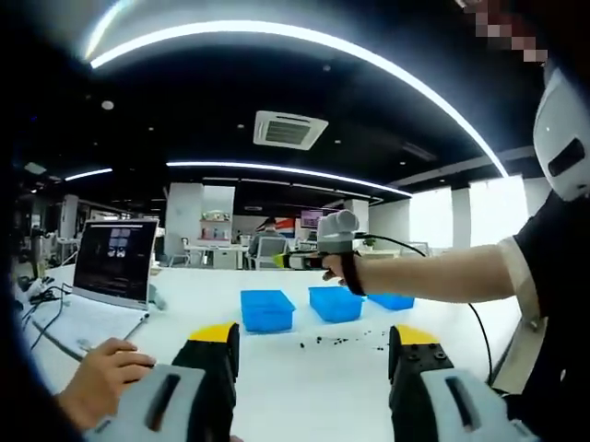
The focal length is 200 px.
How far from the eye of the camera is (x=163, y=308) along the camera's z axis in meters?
0.400

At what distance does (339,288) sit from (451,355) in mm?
419

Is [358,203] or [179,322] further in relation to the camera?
[358,203]

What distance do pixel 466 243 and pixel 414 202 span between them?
5.878 feet

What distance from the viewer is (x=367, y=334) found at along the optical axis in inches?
14.94

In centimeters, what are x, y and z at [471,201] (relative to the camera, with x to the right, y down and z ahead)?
(369.8, -83.3, 320.7)

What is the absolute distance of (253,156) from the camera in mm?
3359

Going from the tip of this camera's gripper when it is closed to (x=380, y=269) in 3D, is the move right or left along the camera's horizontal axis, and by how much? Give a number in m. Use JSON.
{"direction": "right", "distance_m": 0.116}

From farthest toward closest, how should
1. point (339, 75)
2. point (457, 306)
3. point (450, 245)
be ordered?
point (450, 245) → point (339, 75) → point (457, 306)

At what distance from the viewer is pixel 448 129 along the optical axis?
6.347 ft

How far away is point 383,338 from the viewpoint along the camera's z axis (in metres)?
0.358

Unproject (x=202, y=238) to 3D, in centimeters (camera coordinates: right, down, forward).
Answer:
(-222.9, 0.4, 364.1)

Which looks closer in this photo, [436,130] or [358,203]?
[436,130]

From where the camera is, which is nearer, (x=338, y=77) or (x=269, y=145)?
(x=338, y=77)

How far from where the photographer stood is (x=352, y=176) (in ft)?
13.879

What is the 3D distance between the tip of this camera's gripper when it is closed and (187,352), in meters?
0.080

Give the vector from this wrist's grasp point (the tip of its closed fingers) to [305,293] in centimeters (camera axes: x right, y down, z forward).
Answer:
(-1.0, 16.5, 60.8)

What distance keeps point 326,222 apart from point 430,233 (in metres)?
4.849

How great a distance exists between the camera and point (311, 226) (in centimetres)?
373.0

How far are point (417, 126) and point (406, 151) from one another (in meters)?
0.759

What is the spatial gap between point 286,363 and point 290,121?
251.8 cm

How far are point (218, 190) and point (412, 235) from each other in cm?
488.3

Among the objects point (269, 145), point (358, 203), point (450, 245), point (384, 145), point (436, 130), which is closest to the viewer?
point (436, 130)

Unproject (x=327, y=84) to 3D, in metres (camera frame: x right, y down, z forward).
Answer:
(0.203, -1.651, 1.598)

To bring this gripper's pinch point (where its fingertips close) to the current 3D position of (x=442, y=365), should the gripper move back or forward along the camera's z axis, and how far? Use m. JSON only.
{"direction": "back", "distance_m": 0.070}

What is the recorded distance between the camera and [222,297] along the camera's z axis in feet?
1.943

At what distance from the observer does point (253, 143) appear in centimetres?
285.7
